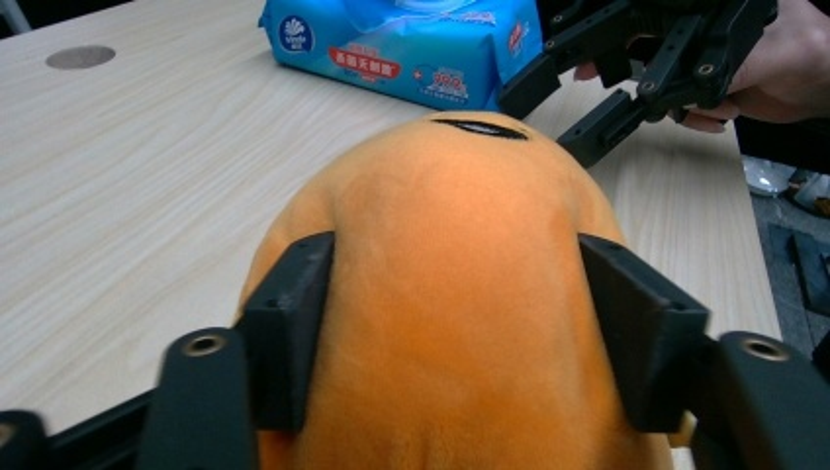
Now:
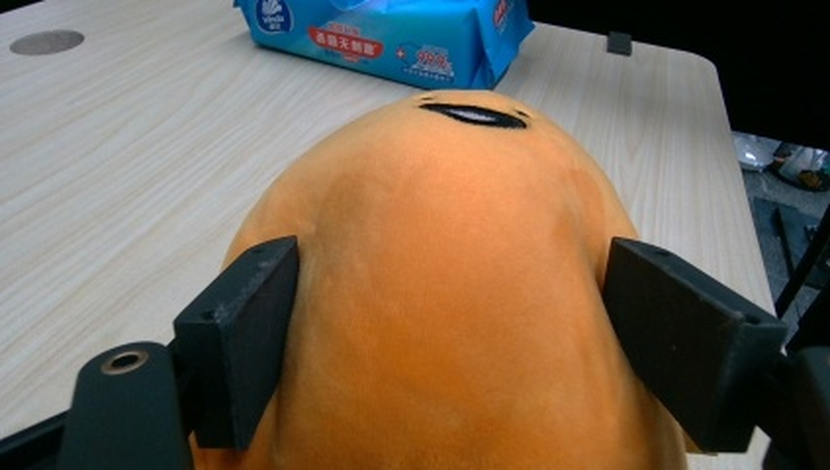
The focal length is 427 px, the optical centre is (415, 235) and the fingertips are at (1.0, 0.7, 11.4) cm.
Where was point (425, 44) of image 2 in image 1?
[441, 66]
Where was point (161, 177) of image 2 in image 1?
[183, 190]
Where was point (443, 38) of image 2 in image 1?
[459, 61]
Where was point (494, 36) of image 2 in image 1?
[508, 60]
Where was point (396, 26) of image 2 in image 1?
[414, 48]
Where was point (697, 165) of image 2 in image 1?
[706, 190]
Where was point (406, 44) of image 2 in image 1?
[423, 65]
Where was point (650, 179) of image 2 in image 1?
[660, 204]
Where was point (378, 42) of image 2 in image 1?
[396, 63]
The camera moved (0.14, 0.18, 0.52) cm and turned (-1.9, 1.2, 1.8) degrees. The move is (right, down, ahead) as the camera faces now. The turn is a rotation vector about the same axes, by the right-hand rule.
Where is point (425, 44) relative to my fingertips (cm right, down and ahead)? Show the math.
Same point in image 1: (441, 66)
Lens distortion: small
With the camera's turn undone = (441, 66) rotated by (1.9, -1.2, -1.8) degrees = (427, 49)
Shift in y = 49 - 44 = 5 px, too small to triangulate
Depth ~ 28.6 cm
Right of the camera = (x - centre x) * depth / focal length = (425 - 415) * 28.6 / 427 = 0.7 cm
Down from the camera = (y - centre y) * depth / focal length = (44 - 235) * 28.6 / 427 = -12.8 cm
From the fingertips = (right, down, depth) - fingertips = (0.7, -12.8, 28.6) - (1.0, 0.7, 11.4) = (-0.3, -13.5, 17.2) cm
Would the fingertips close on that exact spot? no
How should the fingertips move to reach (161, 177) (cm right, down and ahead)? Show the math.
Same point in image 1: (183, 190)
Lens distortion: small
With the camera's turn undone = (183, 190) rotated by (1.9, -1.2, -1.8) degrees = (169, 183)
Shift in x = 169 - 161 = 8 px, too small to triangulate
Depth ~ 23.3 cm
Right of the camera = (x - centre x) * depth / focal length = (161 - 415) * 23.3 / 427 = -13.9 cm
Down from the camera = (y - centre y) * depth / focal length = (177 - 235) * 23.3 / 427 = -3.2 cm
From the fingertips = (right, down, depth) - fingertips = (-13.9, -3.2, 23.3) - (1.0, 0.7, 11.4) = (-14.9, -3.9, 11.9) cm
Would the fingertips close on that exact spot? no
